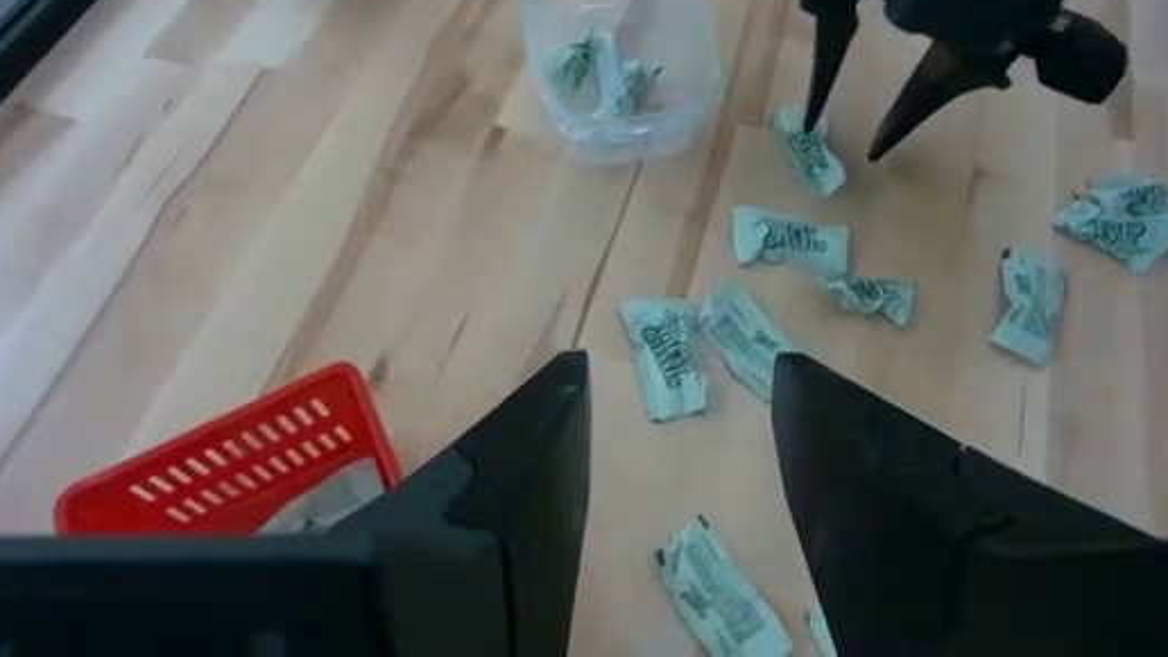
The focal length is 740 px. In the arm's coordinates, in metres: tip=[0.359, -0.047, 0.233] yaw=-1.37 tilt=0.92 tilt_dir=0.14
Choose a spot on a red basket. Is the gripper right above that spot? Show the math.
Red basket: pixel (220, 476)
Where the gripper would land: (599, 599)
Error right in the image: about -0.155 m
Error up in the image: about 0.041 m
Image right, in the arm's axes = (cos(yaw), sin(yaw)) = (cos(-1.37), sin(-1.37)) = (0.199, -0.980)
Image up, in the arm's axes = (-sin(yaw), cos(yaw)) = (0.980, 0.199)
Move = error right * image right + error up * image up = -0.155 * (0.199, -0.980) + 0.041 * (0.980, 0.199) = (0.009, 0.160) m
Goal = tip + move = (0.359, -0.047) + (0.009, 0.160) = (0.368, 0.113) m
Length of the move = sqrt(0.009^2 + 0.160^2) = 0.160 m
Lined up (within 0.02 m)? 0.160 >= 0.02, so no
